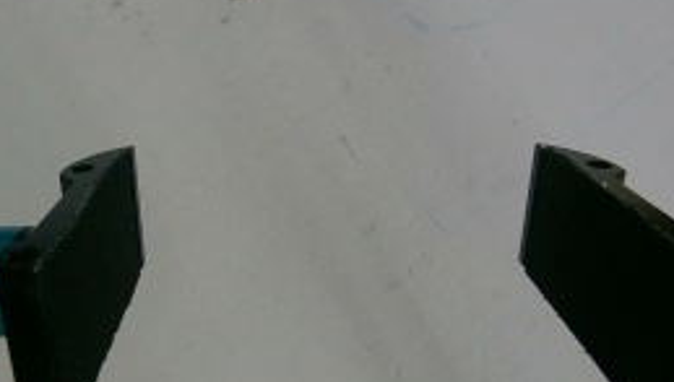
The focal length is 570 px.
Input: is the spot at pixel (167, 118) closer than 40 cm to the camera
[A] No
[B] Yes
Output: B
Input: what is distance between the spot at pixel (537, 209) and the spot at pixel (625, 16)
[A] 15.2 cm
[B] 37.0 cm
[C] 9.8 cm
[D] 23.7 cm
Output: D
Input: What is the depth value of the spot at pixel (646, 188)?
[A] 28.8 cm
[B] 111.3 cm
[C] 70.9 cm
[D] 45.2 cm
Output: A
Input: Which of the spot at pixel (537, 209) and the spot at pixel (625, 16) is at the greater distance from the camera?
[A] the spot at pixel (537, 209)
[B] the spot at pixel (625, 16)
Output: B
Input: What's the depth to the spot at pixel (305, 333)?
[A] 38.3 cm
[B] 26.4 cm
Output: B
